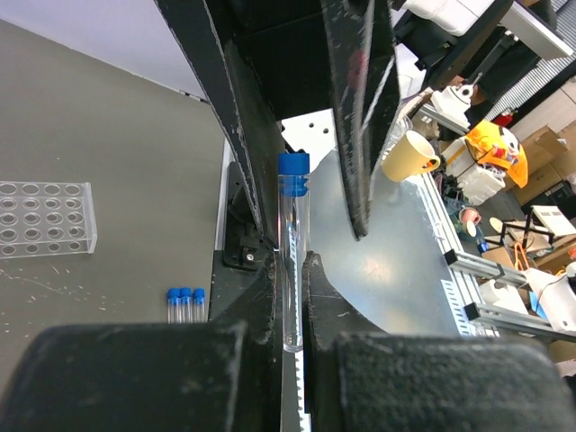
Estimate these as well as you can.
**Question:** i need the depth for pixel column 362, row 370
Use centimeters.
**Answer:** 3 centimeters

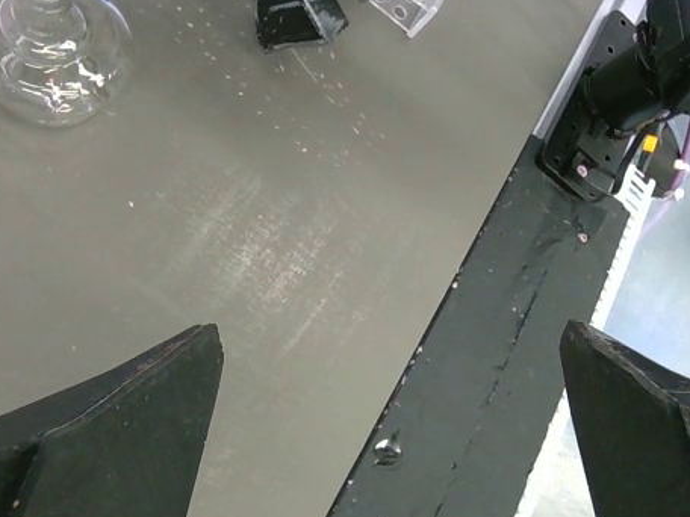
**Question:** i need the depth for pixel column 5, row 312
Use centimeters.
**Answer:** 30 centimeters

